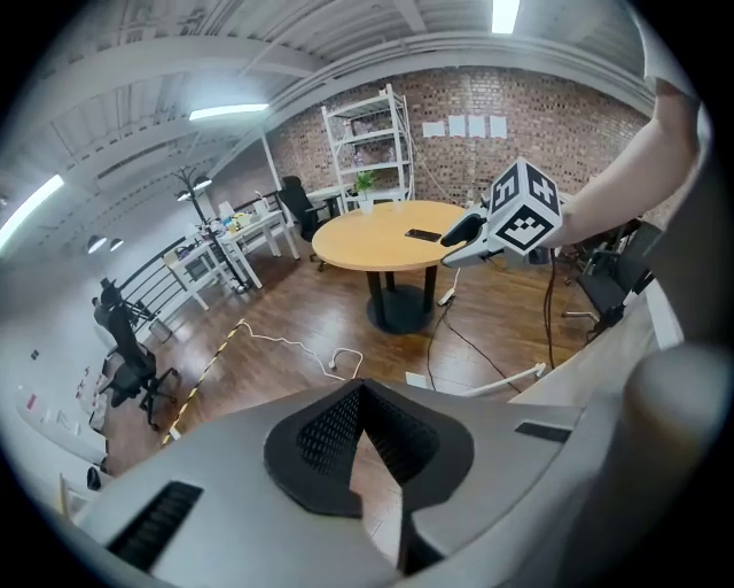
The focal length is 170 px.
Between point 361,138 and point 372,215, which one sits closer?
point 372,215

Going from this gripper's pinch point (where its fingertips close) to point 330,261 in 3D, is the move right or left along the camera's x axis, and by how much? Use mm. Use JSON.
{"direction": "left", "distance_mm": 143}

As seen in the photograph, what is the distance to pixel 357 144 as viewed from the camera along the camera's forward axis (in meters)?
2.413

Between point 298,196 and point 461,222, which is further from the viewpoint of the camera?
point 298,196

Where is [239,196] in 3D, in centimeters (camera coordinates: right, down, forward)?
(-406.7, -306.9, 460.8)

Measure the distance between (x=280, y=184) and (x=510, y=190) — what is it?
4.739m

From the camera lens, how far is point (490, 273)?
1.557 metres

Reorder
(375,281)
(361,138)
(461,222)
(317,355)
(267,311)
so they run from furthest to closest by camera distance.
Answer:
1. (361,138)
2. (267,311)
3. (317,355)
4. (375,281)
5. (461,222)

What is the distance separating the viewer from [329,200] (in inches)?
83.15

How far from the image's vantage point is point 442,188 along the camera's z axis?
233.3 cm

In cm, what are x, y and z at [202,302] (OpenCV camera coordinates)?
(-217.8, 18.2, 185.8)

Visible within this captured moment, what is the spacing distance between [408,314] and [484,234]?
119.4 centimetres

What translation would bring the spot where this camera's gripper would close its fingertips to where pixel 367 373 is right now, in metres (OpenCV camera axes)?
(0.029, 0.493, 0.938)

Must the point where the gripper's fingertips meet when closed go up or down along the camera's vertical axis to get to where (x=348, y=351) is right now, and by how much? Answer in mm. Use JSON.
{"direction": "down", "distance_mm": 399}

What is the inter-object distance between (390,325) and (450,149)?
8.502ft

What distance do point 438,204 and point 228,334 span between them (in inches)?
88.81

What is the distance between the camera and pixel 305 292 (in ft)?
6.037

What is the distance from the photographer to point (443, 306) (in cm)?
135.8

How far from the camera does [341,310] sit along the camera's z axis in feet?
5.041

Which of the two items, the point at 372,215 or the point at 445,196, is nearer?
the point at 372,215

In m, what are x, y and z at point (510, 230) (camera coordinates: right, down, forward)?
(0.170, -0.068, 0.155)

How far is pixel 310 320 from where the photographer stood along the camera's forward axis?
149.8 centimetres

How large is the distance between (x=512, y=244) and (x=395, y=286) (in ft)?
4.751

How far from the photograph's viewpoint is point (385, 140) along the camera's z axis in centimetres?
221.4

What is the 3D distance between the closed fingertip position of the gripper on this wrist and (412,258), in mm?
573

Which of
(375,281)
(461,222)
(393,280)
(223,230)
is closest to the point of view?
(461,222)

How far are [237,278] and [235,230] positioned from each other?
27.08 inches
